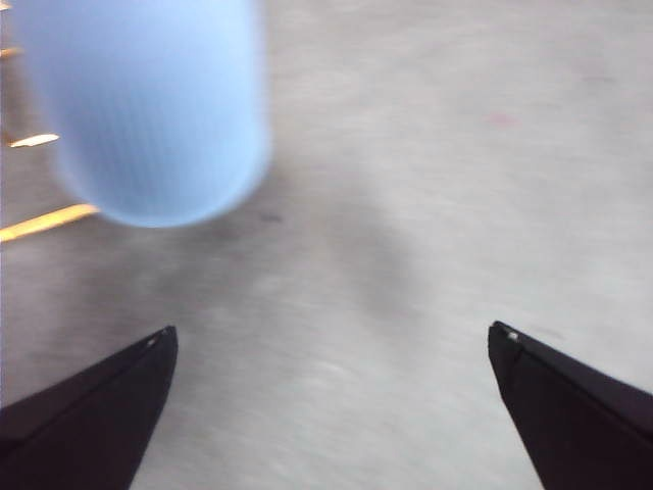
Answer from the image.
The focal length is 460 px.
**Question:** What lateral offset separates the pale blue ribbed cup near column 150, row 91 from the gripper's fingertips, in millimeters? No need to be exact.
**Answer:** It's 51 millimetres to the left.

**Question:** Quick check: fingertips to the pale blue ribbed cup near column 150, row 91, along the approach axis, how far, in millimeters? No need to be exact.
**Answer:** Something like 20 millimetres.

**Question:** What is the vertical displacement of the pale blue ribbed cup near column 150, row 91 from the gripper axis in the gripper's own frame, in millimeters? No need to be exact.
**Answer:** Estimate: 67 millimetres up.

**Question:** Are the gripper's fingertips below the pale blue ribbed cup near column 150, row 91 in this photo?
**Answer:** Yes.

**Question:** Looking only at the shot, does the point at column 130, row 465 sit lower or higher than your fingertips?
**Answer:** The point at column 130, row 465 is lower in the shot.

